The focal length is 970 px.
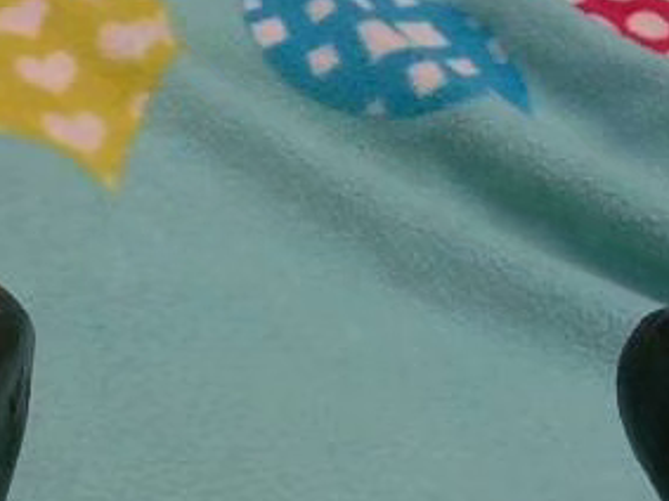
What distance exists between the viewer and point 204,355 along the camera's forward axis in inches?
10.11

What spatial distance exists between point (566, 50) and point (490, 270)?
123 mm

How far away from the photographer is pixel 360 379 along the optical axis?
26.0cm

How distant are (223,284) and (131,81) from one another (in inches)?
3.70

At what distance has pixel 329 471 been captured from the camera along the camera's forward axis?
23.8cm

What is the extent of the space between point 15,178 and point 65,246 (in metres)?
0.033

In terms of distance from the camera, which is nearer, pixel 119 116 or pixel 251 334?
pixel 251 334

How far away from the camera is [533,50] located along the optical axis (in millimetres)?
384

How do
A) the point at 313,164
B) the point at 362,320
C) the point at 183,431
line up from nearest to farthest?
the point at 183,431
the point at 362,320
the point at 313,164

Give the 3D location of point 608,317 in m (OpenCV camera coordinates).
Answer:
(0.080, 0.020, 0.286)

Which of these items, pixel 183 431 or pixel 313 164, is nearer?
pixel 183 431

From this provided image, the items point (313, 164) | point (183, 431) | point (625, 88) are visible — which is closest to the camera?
point (183, 431)

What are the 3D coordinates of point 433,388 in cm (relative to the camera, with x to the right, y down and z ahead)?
(2.7, 3.7, 26.1)

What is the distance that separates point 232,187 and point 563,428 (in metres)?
0.123

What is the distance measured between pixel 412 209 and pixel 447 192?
15 mm

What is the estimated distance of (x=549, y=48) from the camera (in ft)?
1.246

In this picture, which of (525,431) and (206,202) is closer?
(525,431)

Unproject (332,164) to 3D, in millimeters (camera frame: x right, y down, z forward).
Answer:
(-1, -28, 315)

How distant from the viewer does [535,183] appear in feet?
1.015

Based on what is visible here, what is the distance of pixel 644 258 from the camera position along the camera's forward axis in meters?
0.298

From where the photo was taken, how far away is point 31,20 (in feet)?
1.124

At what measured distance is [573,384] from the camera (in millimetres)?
268

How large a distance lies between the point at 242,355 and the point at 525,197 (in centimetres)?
11.0
